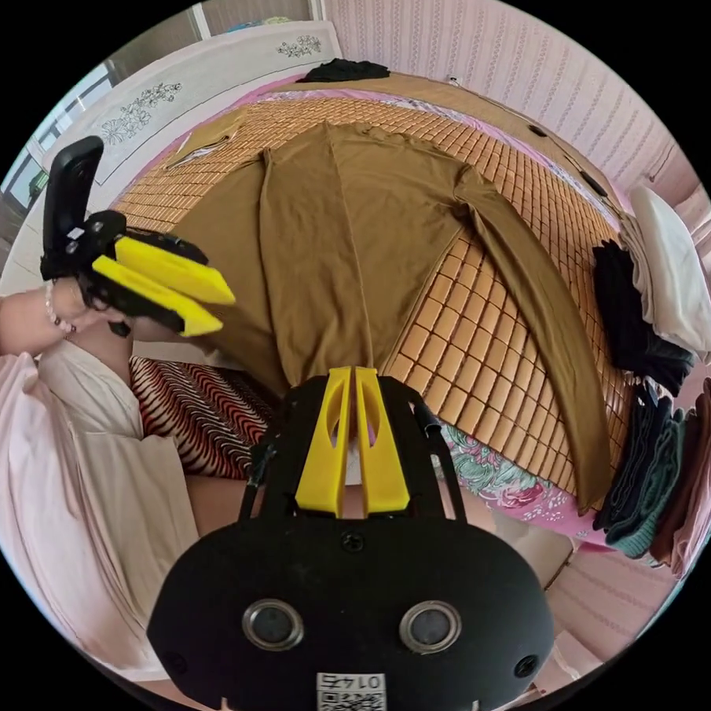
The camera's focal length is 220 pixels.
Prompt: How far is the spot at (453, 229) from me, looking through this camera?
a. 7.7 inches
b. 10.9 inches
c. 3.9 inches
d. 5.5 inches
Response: b.

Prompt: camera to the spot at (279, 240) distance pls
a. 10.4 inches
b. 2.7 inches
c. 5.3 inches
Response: a.

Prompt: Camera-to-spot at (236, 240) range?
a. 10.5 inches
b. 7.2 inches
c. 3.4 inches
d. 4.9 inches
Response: a.

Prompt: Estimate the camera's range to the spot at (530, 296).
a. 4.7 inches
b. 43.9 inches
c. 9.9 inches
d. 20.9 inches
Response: c.

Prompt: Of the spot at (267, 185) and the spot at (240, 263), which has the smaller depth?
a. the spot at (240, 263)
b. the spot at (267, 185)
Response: a.

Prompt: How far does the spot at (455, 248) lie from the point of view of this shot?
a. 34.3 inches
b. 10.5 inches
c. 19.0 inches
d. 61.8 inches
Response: b.

